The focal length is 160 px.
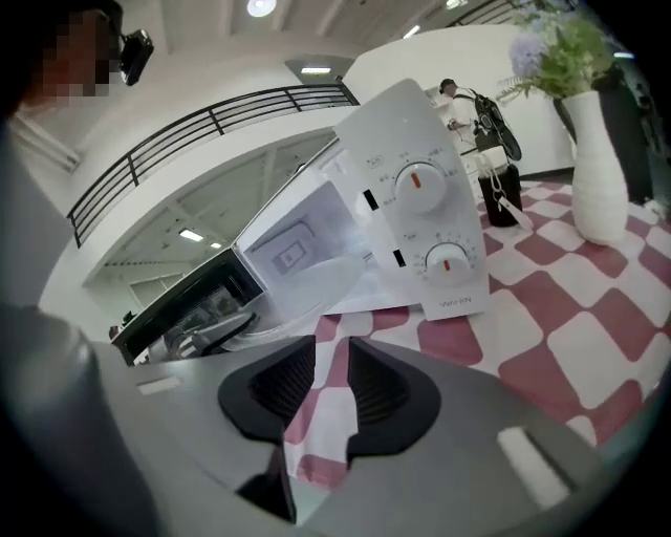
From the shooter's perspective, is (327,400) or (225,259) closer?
(327,400)

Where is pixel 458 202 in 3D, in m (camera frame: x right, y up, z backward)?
(0.099, 0.050, -0.105)

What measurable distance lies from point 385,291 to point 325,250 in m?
0.37

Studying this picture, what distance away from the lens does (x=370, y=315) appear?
0.903ft

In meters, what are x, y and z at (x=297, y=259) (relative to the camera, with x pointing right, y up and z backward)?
(-0.122, 0.017, -0.496)

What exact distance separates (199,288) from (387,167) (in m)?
0.39

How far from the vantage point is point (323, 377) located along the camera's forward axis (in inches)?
8.35

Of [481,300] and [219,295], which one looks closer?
[481,300]

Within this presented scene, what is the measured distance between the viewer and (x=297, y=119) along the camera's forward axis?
1899mm

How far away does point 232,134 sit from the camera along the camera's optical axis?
1.50m

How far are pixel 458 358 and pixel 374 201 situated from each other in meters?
0.20

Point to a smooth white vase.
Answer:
(600, 168)

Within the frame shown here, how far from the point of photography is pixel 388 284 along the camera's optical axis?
0.22 meters

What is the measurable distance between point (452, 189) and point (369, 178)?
6.9 cm

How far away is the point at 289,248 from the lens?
473 millimetres

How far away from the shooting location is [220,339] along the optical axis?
0.15 meters

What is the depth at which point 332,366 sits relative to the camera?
8.71 inches

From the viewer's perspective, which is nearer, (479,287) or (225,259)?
(479,287)
